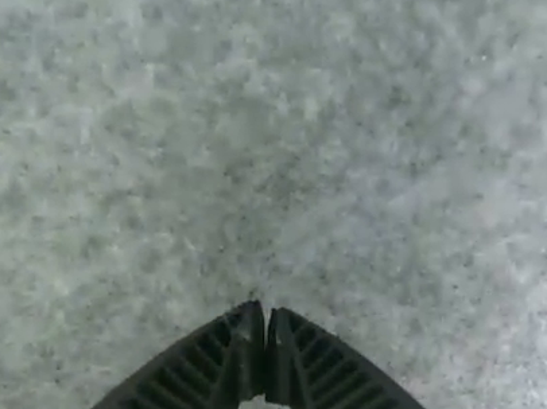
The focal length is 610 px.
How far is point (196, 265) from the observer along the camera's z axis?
13.2cm

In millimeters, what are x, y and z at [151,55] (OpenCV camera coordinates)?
(-25, -30, 127)

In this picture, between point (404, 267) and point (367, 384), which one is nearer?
point (367, 384)

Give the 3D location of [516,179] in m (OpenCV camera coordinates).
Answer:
(0.054, -0.006, 0.132)

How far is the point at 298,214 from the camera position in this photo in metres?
0.131

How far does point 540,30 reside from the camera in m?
0.129

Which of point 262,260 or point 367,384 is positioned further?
point 262,260

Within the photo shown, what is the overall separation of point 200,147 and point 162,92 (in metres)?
0.013

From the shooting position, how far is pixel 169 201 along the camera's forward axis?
130 mm

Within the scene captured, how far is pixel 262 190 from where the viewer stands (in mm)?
130

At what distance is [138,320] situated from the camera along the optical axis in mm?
133

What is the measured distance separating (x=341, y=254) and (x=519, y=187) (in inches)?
1.66

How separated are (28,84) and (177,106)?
3.0 cm

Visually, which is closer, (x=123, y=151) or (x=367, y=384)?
(x=367, y=384)

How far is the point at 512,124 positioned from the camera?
0.428ft

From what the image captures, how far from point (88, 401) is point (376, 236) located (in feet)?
0.239

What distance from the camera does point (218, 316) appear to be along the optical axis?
120 millimetres

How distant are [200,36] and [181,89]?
0.037 ft

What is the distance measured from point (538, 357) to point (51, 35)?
12.6cm

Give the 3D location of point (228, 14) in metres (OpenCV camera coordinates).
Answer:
(-0.009, -0.039, 0.127)

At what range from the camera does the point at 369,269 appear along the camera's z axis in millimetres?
133
